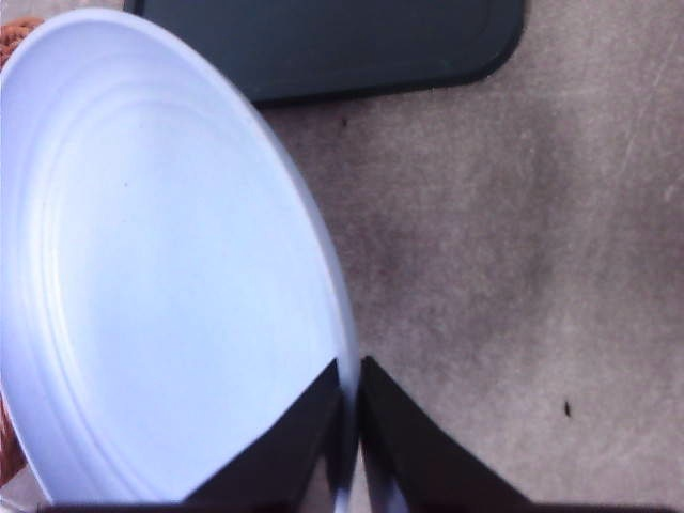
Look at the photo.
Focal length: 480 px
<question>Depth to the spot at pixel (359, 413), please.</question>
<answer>about 10.7 cm</answer>
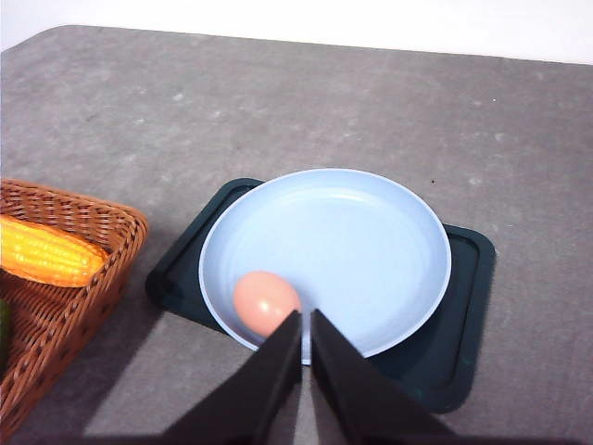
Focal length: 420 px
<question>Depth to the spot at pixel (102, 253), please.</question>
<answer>about 34.2 cm</answer>
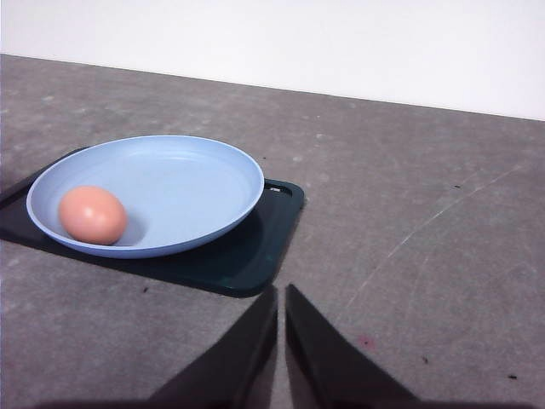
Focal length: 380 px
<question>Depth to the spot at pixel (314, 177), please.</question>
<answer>about 43.8 cm</answer>
